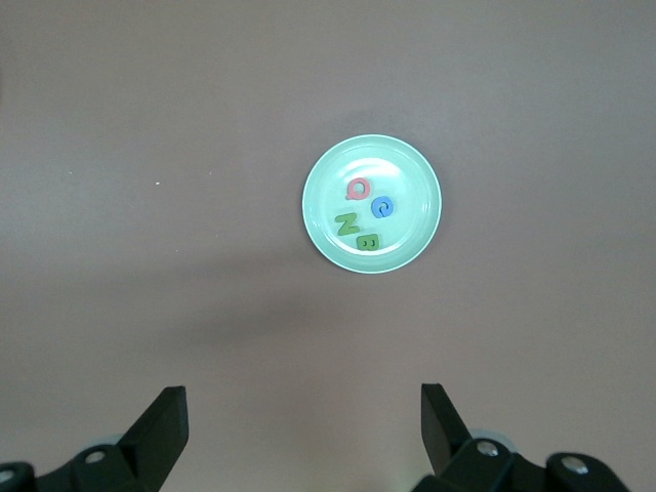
### I'd like the distance from the camera to the spot at column 247, row 427. Answer in cm. Reply in plain English.
The camera is 65.1 centimetres from the spot at column 247, row 427.

### From where this photo was taken, how far away is the spot at column 242, row 43 (cm)? Reply in plain English.
It's roughly 55.7 centimetres from the lens.

### Okay, how far behind the spot at column 566, row 38 does the spot at column 64, row 349 sit (cm)? Reply in plain English.
9.2 centimetres farther.

### What is the true 3D distance from the spot at column 23, row 327 to the spot at column 500, row 284 (cm)? Reply in plain English.
Around 75.8 centimetres, point to point.

